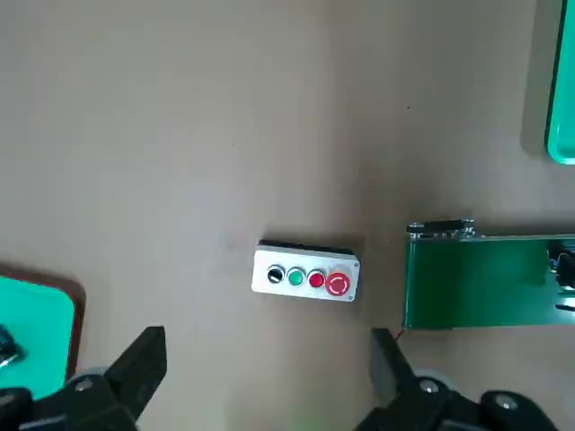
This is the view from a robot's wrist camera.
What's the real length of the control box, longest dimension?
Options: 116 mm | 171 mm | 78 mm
171 mm

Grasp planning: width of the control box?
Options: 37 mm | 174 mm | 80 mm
80 mm

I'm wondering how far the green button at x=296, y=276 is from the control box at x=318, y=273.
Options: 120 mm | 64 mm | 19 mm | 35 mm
35 mm

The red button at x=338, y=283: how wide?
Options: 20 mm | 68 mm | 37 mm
37 mm

